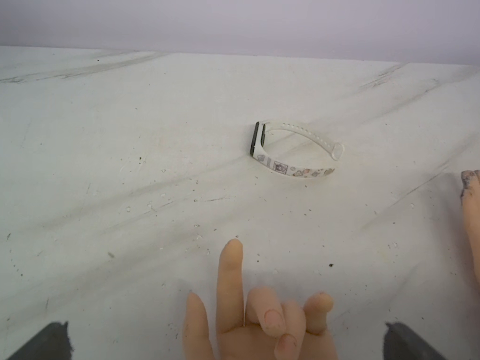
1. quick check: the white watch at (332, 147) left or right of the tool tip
right
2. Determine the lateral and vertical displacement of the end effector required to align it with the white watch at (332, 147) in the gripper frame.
right by 11.4 cm; down by 5.8 cm
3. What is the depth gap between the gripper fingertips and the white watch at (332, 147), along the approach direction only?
approx. 26.0 cm
